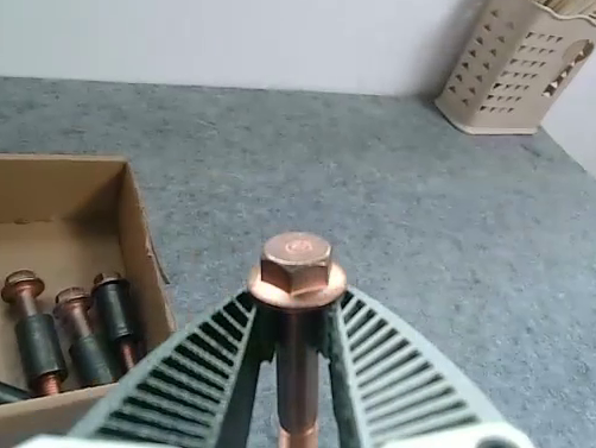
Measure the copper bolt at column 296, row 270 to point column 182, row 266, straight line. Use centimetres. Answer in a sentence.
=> The distance separating the copper bolt at column 296, row 270 and point column 182, row 266 is roughly 25.4 cm.
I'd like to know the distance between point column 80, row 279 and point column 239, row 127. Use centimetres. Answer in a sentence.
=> The Euclidean distance from point column 80, row 279 to point column 239, row 127 measures 22.4 cm.
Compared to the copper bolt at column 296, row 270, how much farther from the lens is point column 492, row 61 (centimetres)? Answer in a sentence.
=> Along the depth axis, point column 492, row 61 lies beyond the copper bolt at column 296, row 270 by 49.4 cm.
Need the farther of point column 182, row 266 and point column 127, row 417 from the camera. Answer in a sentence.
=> Of point column 182, row 266 and point column 127, row 417, the one sitting further away is point column 182, row 266.
